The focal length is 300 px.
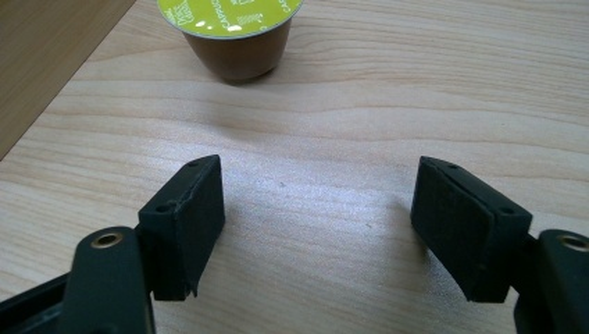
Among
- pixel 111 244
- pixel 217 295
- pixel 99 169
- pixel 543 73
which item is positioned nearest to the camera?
pixel 111 244

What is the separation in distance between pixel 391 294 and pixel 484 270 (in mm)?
37

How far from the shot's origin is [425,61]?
0.142 meters

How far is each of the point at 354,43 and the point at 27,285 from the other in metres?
0.159

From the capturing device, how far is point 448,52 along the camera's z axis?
0.145 m

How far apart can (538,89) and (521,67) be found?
0.55 inches

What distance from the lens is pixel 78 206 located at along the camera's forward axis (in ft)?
0.350

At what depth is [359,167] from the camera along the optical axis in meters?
0.115

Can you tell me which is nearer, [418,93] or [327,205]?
[327,205]

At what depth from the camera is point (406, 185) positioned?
111 millimetres

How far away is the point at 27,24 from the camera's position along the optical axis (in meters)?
0.114

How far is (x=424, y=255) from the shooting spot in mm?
99

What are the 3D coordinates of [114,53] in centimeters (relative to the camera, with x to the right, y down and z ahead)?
(-8.6, -5.4, 14.4)

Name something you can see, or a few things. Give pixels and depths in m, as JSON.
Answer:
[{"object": "small brown capsule", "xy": [239, 48], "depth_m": 0.107}]

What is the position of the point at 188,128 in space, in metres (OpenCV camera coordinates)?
(-0.043, -0.015, 0.123)

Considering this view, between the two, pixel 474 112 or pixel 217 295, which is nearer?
pixel 217 295

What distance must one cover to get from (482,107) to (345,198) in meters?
0.075

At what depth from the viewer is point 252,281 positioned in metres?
0.095
